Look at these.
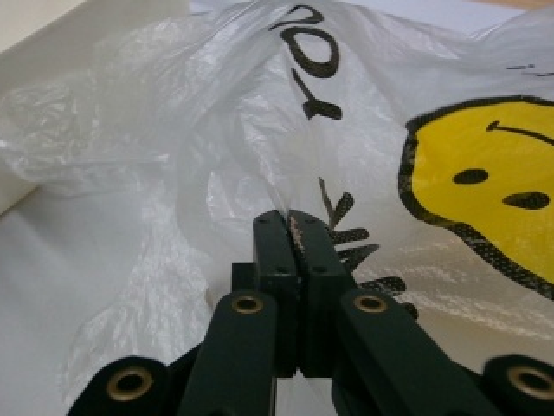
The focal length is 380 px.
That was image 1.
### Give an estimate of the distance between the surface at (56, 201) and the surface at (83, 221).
around 33 mm

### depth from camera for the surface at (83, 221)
around 236 mm

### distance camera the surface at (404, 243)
around 182 mm

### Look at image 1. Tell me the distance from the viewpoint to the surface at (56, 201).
around 249 mm

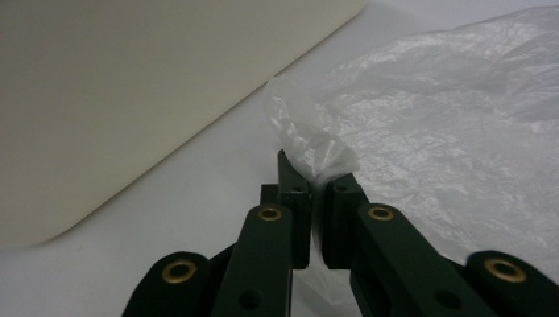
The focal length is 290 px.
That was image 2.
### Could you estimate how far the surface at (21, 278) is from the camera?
around 132 mm

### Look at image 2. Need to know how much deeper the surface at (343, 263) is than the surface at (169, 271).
around 22 mm

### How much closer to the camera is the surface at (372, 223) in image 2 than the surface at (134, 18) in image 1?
178 mm

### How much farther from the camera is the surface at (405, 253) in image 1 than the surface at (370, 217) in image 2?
109 mm

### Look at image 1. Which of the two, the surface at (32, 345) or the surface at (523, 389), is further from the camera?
the surface at (32, 345)

